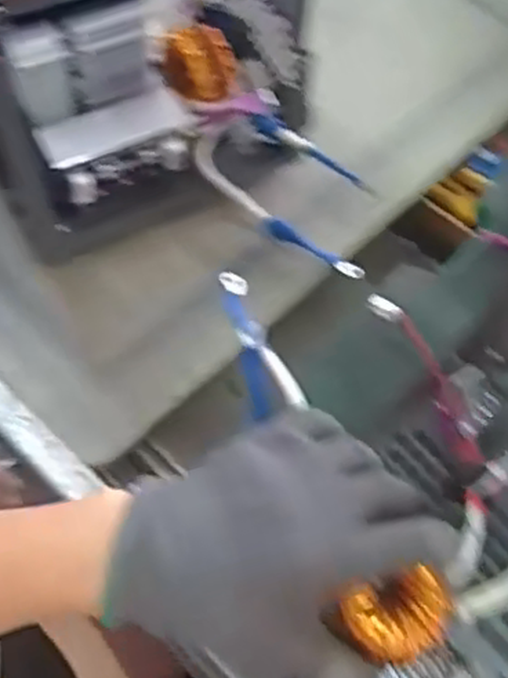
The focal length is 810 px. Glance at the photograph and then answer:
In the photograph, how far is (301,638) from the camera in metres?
0.373

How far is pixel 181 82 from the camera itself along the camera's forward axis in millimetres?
566

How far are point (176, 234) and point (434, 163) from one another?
21.6cm

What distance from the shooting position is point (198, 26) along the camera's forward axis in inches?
21.97

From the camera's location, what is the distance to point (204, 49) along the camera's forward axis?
1.856ft

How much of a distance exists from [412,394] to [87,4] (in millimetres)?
320

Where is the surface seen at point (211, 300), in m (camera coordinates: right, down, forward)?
(-0.029, -0.027, 0.551)

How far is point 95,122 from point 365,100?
0.272m

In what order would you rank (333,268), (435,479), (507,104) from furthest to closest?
(507,104), (333,268), (435,479)

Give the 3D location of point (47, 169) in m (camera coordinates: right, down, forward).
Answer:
(-0.133, -0.110, 0.518)

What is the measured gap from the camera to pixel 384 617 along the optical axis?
38.4 cm

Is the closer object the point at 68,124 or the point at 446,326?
the point at 68,124

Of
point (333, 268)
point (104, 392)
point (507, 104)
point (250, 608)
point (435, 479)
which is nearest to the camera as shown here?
point (250, 608)

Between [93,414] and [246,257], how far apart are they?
15.4cm

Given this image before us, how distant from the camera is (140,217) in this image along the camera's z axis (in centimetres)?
56.3

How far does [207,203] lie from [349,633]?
308 millimetres

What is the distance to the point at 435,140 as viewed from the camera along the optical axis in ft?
2.107

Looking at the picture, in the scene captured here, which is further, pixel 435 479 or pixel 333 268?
pixel 333 268

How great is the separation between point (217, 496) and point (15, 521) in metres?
0.103

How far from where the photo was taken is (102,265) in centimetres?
55.4

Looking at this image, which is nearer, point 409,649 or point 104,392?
point 409,649

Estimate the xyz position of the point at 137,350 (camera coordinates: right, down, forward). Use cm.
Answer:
(-7.7, 0.7, 53.5)

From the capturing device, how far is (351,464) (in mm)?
395
